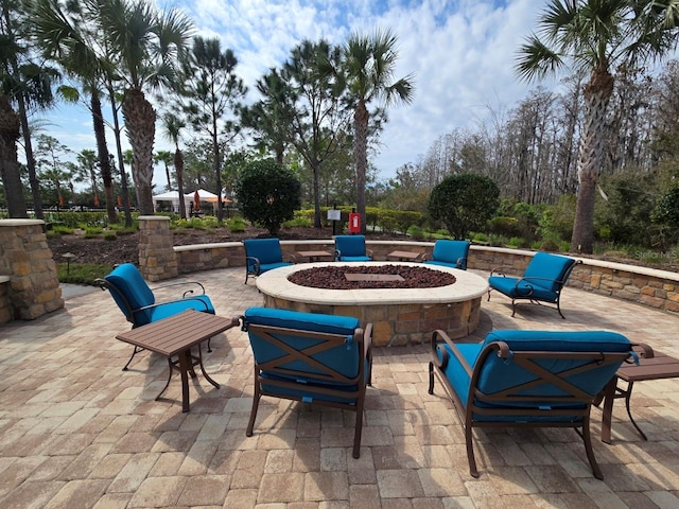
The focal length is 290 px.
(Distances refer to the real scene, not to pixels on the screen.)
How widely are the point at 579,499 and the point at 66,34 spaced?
10.3 meters

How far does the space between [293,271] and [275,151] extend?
12059 millimetres

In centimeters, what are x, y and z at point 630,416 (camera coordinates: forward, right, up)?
(204, 203, -113)

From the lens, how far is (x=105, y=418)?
2148mm

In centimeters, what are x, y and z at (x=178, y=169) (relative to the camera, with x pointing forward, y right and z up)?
(1855, -1018, 541)

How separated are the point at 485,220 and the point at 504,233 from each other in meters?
3.90

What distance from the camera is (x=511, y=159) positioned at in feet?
67.4

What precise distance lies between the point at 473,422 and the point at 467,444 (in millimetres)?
133

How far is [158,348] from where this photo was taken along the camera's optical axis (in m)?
2.02

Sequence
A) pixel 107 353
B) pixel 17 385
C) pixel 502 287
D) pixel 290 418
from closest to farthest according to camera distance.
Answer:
pixel 290 418 < pixel 17 385 < pixel 107 353 < pixel 502 287

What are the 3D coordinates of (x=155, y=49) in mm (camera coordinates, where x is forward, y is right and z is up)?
(7141, -4489, 5006)

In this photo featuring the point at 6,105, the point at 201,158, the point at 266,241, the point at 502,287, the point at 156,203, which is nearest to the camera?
the point at 502,287

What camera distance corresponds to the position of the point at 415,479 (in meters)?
1.64

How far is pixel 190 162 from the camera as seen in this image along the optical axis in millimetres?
25953

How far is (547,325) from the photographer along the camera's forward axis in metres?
4.00

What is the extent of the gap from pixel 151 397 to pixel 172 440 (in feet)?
2.14

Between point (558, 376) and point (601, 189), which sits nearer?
point (558, 376)

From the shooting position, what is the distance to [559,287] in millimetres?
4238

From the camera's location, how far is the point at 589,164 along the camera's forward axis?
6840 mm

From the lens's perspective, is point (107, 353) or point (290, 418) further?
point (107, 353)

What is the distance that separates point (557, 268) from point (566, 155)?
71.8 ft

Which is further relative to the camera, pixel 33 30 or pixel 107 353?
pixel 33 30

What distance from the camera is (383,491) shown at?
157cm
